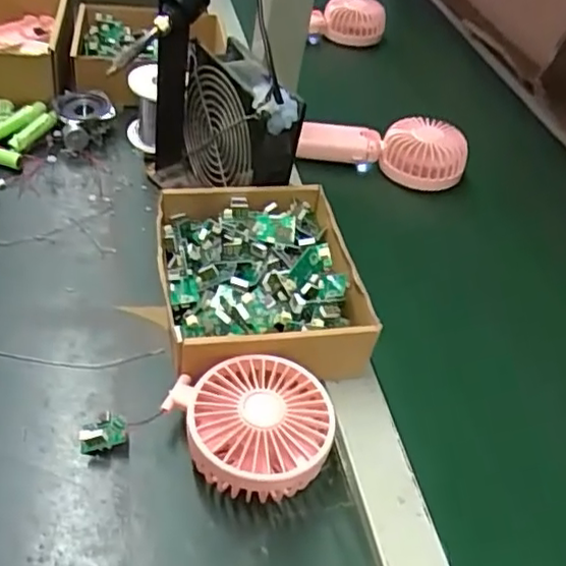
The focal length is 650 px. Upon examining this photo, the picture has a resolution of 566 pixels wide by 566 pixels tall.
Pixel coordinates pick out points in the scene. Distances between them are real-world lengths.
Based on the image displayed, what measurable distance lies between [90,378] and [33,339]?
0.166 feet

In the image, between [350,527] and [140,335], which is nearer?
[350,527]

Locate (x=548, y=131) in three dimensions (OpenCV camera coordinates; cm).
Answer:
(32.4, -18.5, 80.4)

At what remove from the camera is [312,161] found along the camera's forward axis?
674 mm

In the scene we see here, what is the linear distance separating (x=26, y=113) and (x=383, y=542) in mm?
487

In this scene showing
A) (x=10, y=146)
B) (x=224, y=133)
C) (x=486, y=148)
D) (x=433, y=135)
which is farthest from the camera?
(x=486, y=148)

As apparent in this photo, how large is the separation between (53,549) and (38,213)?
29.7 cm

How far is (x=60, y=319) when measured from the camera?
468 mm

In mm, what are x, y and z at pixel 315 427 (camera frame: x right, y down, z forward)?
(19, 87, 391)

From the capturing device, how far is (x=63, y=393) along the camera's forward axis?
42.6 centimetres

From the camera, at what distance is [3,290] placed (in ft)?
1.59

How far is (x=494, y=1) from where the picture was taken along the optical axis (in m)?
1.05

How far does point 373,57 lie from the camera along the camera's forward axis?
3.140 feet

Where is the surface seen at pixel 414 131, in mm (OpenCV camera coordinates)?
(136, -157, 678)

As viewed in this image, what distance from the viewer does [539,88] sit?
81.4cm

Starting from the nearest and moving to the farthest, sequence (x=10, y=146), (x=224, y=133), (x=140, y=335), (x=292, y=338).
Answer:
(x=292, y=338)
(x=140, y=335)
(x=224, y=133)
(x=10, y=146)

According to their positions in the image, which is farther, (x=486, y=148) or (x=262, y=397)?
(x=486, y=148)

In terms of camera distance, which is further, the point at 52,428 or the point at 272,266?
the point at 272,266

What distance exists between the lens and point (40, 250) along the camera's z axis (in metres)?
0.52

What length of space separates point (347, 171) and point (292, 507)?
395 mm

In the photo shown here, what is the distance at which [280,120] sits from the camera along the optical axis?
499 mm

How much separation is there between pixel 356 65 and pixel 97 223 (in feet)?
1.83

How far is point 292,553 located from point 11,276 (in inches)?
11.62
